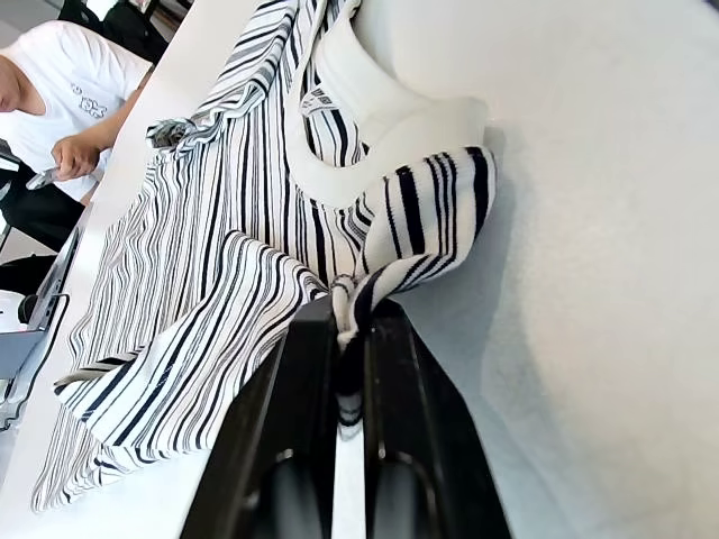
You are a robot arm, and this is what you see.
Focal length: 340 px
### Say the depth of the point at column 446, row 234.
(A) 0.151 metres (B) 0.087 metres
(B) 0.087 metres

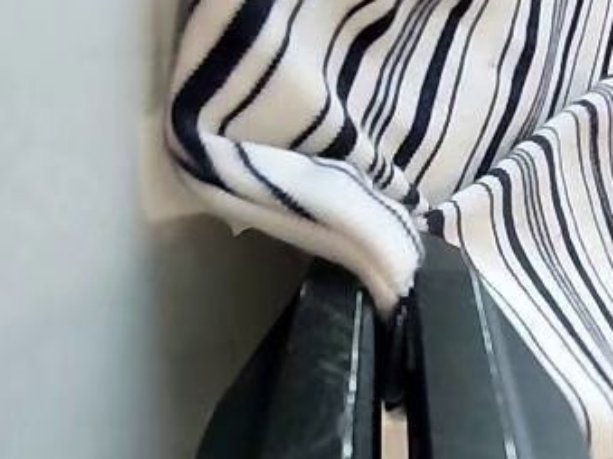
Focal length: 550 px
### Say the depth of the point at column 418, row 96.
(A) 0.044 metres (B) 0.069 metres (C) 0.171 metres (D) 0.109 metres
(D) 0.109 metres

